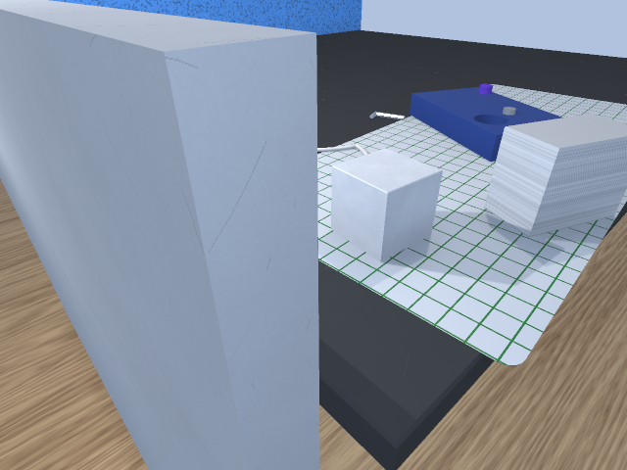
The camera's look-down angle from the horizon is 33 deg.
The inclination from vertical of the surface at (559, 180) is 0 deg.
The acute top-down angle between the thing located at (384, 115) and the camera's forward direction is 60 deg.
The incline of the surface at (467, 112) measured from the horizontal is 0 deg.
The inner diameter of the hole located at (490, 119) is 42 millimetres.
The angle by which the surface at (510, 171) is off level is 90 deg.
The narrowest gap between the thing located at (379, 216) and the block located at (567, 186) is 75 millimetres.
